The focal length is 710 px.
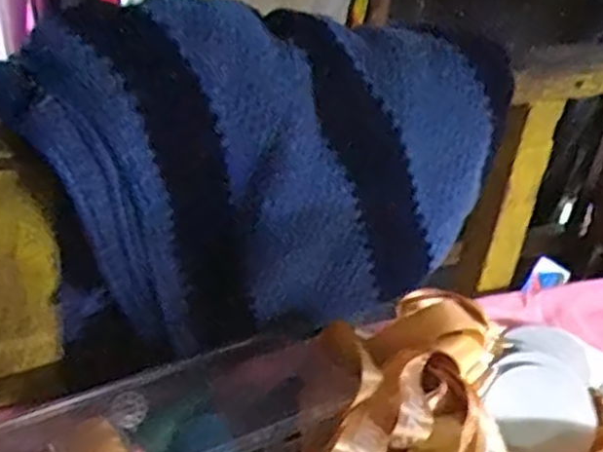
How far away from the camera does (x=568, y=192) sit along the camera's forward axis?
215.8 centimetres

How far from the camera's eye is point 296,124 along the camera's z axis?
428 millimetres

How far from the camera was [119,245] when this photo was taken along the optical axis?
0.419m

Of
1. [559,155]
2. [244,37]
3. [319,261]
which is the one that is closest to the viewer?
[244,37]

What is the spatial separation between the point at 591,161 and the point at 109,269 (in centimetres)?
192.5

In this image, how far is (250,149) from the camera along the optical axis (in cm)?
42.0

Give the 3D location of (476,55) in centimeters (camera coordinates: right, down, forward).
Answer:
(12.2, -11.9, 49.2)

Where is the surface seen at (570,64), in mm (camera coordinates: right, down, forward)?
(221, -133, 578)

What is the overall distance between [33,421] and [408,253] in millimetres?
258

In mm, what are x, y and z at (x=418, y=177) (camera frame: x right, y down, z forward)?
(78, -32, 469)

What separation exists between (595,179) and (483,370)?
1.772 meters

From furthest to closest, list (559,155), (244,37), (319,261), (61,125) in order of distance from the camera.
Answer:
(559,155) → (319,261) → (244,37) → (61,125)

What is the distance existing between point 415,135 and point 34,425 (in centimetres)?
29.0

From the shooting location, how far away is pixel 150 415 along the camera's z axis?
0.444 metres

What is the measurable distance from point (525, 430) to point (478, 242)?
0.213 meters

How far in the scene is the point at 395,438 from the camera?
415 millimetres

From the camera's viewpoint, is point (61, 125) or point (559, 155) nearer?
point (61, 125)

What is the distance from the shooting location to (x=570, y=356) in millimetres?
557

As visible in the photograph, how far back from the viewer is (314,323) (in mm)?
487

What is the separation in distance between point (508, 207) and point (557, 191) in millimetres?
1632

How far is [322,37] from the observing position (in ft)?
1.468

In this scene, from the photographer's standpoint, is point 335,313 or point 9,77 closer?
point 9,77

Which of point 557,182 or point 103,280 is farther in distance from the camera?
point 557,182
